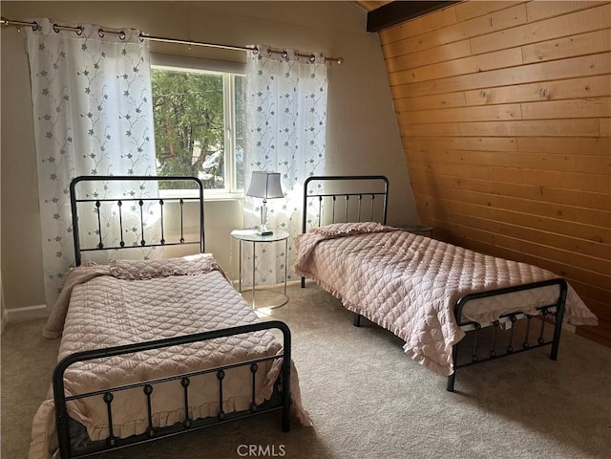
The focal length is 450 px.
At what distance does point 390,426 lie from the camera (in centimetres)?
224

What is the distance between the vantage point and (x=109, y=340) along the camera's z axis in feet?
6.69

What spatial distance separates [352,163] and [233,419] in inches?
113

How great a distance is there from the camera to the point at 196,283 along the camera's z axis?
112 inches

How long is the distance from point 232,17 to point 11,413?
121 inches

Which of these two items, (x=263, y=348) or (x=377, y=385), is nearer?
(x=263, y=348)

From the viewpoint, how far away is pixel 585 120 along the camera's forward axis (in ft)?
8.80

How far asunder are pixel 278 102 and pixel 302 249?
1.25 m

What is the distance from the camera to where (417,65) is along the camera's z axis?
3760 millimetres

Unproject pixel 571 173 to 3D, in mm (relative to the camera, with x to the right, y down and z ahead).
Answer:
(1765, -371, 2971)

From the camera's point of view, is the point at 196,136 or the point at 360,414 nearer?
the point at 360,414

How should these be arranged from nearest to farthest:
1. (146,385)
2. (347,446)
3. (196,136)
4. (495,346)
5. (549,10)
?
(146,385) < (347,446) < (549,10) < (495,346) < (196,136)

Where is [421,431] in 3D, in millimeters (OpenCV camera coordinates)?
(572, 996, 2207)

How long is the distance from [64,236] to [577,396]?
11.4ft

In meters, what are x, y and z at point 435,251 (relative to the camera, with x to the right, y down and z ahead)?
(0.99, 0.17, 3.40)

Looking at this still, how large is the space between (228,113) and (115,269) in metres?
1.61

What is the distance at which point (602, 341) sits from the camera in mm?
3193

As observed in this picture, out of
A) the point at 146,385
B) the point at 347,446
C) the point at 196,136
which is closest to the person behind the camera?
the point at 146,385

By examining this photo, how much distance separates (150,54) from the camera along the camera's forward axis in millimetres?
3350

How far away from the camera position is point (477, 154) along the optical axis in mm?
3619

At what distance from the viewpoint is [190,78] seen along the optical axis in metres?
3.63

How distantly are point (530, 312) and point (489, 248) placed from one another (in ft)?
4.60
